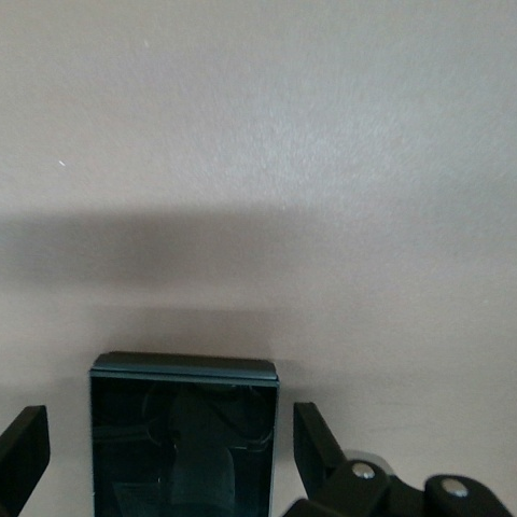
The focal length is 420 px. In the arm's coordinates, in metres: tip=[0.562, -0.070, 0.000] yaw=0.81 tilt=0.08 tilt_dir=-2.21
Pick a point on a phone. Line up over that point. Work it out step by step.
Phone: at (183, 452)
Spot straight below the gripper: (171, 411)
Error right in the image ≈ 0.005 m
Error up in the image ≈ -0.013 m
Image right, in the arm's axes = (cos(yaw), sin(yaw)) = (cos(0.81), sin(0.81)) = (0.689, 0.724)
Image up, in the arm's axes = (-sin(yaw), cos(yaw)) = (-0.724, 0.689)
Move = error right × image right + error up × image up = 0.005 × (0.689, 0.724) + (-0.013) × (-0.724, 0.689) = (0.013, -0.005) m
New position = tip + move = (0.562, -0.070) + (0.013, -0.005) = (0.575, -0.075) m
Length of the move = √(0.013² + (-0.005)²) = 0.014 m
Lined up to begin with (within 0.02 m)? 0.014 < 0.02, so yes
